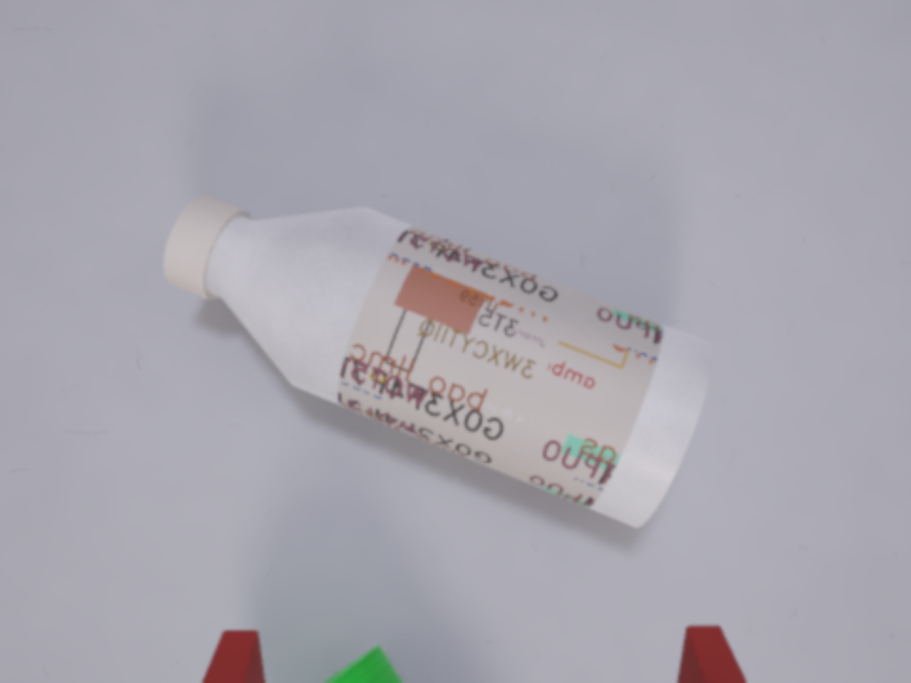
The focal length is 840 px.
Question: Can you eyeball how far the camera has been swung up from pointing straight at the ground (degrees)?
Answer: 15

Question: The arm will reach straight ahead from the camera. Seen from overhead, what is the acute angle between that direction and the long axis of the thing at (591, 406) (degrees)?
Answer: 69

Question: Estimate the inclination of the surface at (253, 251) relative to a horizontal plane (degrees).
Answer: 28

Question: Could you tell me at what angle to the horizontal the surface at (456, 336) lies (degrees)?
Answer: 8

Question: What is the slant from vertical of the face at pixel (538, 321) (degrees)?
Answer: 72

